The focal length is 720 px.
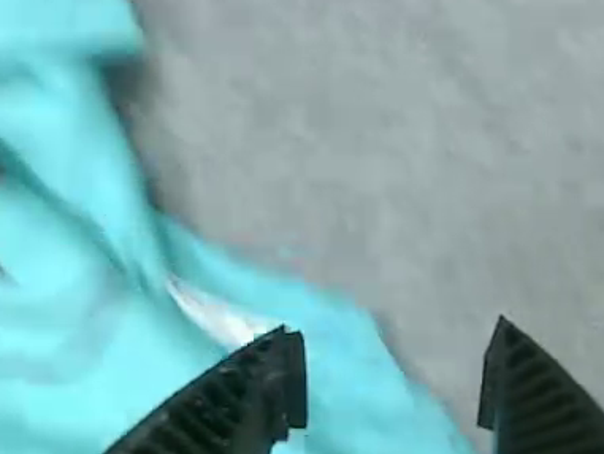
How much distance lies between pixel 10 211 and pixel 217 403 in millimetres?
135

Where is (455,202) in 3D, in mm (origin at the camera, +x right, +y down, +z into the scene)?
(51, -8, 237)

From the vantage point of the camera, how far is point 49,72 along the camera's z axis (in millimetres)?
217

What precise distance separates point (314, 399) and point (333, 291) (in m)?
0.036

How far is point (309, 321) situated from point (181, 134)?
72mm

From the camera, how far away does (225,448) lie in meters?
0.102

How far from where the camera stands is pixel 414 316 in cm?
23.7

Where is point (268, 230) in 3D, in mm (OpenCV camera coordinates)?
(-11, 1, 230)

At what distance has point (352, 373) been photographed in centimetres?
23.5

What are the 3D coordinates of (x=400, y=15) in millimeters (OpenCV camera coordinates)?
(31, -67, 233)

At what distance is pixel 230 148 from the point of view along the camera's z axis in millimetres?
227

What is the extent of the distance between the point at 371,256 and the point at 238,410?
0.421ft

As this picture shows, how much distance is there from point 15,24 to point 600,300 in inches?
8.10

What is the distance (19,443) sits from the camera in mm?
222

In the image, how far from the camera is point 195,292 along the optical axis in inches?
8.97

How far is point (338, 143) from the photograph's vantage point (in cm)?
23.2

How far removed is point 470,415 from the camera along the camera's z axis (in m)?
0.241

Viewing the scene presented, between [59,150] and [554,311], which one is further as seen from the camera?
[554,311]

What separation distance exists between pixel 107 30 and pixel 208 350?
0.101 meters
